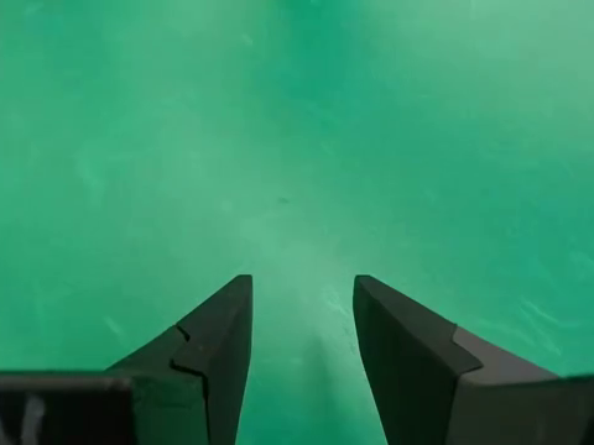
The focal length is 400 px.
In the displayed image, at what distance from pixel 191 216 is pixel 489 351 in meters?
0.123

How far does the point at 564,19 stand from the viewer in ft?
0.732

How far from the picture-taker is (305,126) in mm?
186

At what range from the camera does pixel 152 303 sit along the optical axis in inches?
5.79

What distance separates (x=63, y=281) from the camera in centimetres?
14.9

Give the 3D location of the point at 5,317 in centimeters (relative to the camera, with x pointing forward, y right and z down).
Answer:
(14.3, -11.0, 3.6)

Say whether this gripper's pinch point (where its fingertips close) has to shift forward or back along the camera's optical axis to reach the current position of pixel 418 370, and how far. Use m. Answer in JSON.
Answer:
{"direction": "back", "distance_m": 0.038}

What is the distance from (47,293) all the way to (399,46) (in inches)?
7.87

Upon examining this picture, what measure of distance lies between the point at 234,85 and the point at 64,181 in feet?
0.295

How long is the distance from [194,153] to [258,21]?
9.1 centimetres

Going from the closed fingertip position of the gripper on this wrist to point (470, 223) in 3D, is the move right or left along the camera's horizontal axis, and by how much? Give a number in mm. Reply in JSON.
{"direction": "right", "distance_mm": 67}

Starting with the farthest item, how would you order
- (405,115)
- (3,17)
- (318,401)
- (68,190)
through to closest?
(3,17)
(405,115)
(68,190)
(318,401)

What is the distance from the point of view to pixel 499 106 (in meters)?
0.195

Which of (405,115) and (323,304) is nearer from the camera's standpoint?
(323,304)

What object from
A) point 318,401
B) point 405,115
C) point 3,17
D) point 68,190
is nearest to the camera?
point 318,401

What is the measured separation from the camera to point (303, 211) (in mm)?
166

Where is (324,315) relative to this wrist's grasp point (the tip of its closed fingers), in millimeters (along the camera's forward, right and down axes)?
(38, 7, 15)

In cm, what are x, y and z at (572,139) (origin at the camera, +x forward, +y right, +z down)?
(18.8, 12.2, -3.7)

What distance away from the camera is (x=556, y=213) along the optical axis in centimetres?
17.0

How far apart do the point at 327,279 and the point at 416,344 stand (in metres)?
0.083

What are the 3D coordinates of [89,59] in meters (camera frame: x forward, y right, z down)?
(0.200, -0.108, -0.084)

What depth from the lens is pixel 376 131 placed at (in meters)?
0.185

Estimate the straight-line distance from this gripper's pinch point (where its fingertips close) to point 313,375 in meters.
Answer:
0.044

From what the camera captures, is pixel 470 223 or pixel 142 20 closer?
pixel 470 223

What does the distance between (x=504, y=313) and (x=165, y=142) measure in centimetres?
15.4

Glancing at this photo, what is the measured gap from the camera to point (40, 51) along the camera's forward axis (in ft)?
0.665
